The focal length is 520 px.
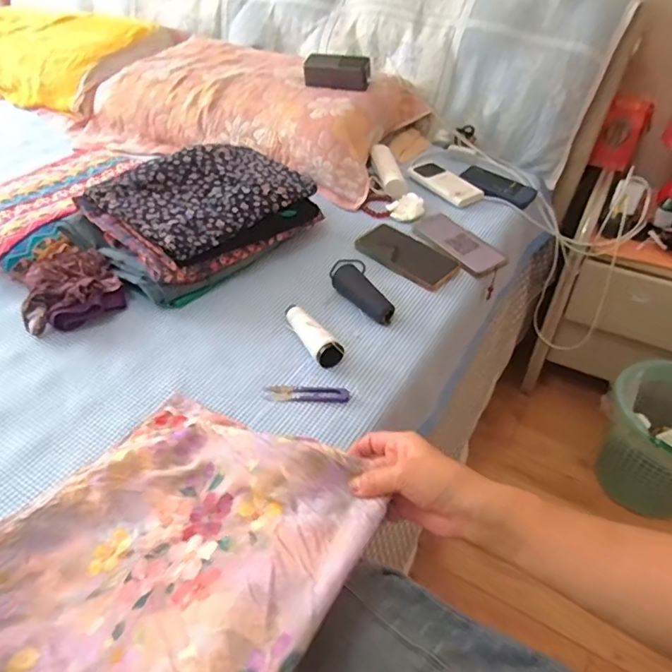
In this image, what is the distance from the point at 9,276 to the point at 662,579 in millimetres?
824

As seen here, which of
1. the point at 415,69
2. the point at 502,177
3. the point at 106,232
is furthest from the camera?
the point at 415,69

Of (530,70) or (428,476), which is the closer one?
(428,476)

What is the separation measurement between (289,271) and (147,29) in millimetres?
902

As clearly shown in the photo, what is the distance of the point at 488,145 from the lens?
1.12 metres

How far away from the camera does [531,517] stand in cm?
40.9

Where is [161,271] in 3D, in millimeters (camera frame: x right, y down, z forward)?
(-235, -87, 704)

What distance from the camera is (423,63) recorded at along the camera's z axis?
113.0 centimetres

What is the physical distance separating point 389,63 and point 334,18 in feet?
0.60

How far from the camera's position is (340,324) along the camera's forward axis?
72.7cm

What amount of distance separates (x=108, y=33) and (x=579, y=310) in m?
1.23

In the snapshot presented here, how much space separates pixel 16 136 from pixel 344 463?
1070mm

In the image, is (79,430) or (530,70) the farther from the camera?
(530,70)

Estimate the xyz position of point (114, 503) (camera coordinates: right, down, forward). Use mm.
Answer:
(-212, 160, 500)

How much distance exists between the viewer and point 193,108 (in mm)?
1040

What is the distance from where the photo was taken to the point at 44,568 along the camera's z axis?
0.45m

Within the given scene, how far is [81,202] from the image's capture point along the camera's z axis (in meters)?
0.76

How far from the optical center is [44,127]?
1.15 m

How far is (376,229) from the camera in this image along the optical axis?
87.9 cm

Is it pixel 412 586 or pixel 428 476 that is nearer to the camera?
pixel 428 476

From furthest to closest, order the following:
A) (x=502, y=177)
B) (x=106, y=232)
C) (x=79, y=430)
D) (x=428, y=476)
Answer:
(x=502, y=177), (x=106, y=232), (x=79, y=430), (x=428, y=476)

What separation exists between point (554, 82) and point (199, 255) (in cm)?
79.4

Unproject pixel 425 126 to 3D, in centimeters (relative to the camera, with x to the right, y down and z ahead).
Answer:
(19.6, -46.1, 115.0)
